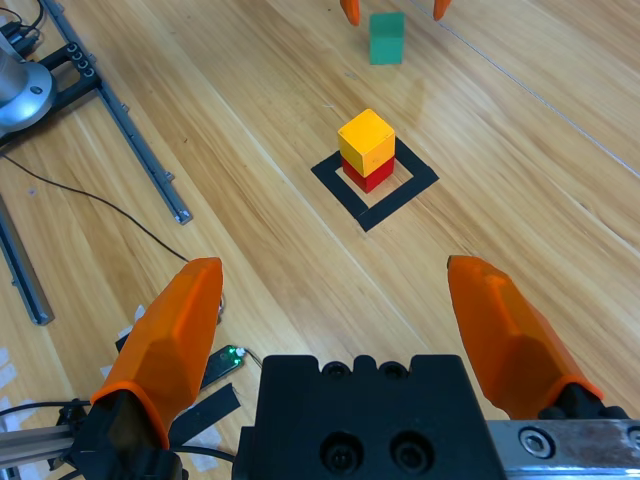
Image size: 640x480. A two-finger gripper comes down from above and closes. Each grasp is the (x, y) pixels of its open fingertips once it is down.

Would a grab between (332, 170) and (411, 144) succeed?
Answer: Yes

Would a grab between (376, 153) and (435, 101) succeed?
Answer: No

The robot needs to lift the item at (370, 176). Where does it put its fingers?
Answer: [[337, 125], [393, 179]]

